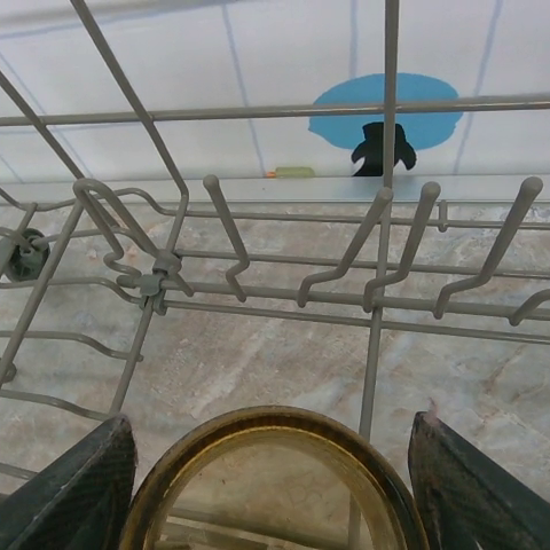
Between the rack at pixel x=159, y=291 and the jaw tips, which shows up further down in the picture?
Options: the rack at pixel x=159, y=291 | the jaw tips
the jaw tips
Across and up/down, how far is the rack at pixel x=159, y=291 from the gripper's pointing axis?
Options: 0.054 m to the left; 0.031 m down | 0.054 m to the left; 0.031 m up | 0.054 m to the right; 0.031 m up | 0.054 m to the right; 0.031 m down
0.054 m to the left; 0.031 m down
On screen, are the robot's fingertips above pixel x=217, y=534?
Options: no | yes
yes
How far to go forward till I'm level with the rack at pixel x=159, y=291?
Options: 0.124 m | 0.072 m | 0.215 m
0.124 m
